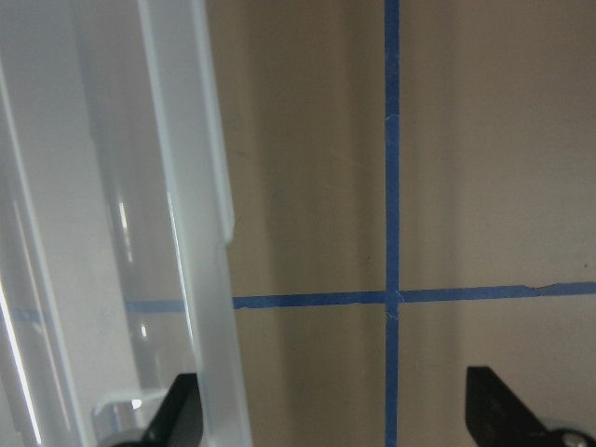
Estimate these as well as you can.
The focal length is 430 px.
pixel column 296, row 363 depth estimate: 0.346 m
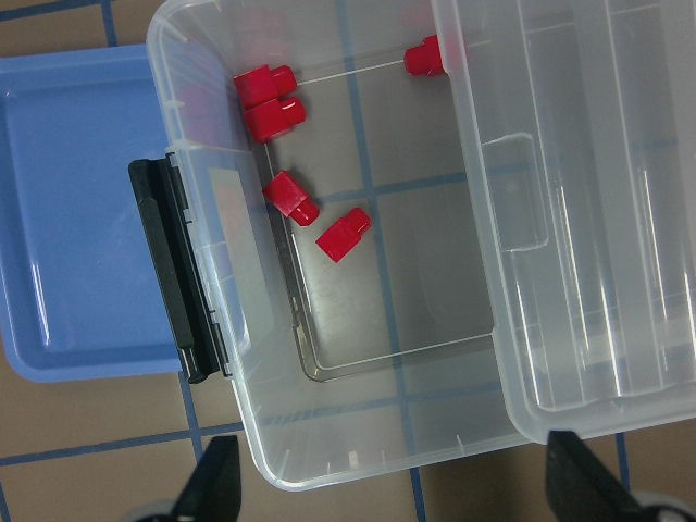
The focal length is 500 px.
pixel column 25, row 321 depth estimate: 0.536 m
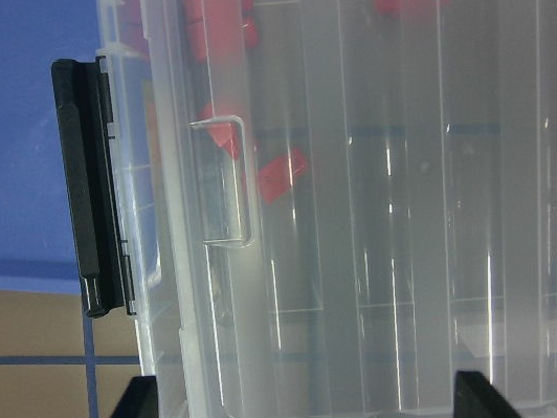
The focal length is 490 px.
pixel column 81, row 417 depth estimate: 0.522 m
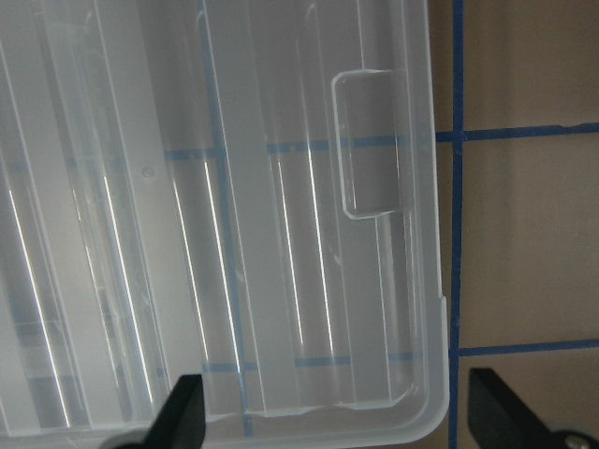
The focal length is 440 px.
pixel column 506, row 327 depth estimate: 0.482 m
